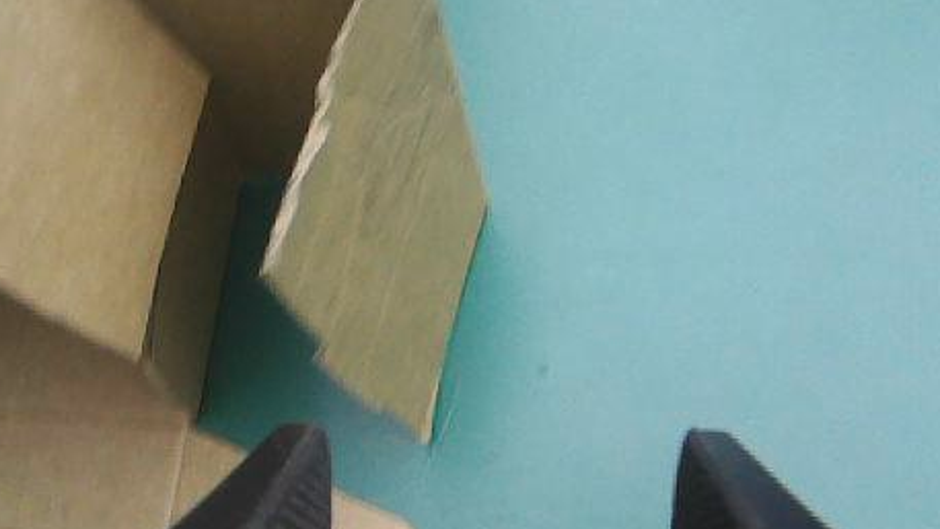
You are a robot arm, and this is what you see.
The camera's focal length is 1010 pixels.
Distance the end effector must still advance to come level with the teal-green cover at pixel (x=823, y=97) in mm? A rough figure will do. 302 mm
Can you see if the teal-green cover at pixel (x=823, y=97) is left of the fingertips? no
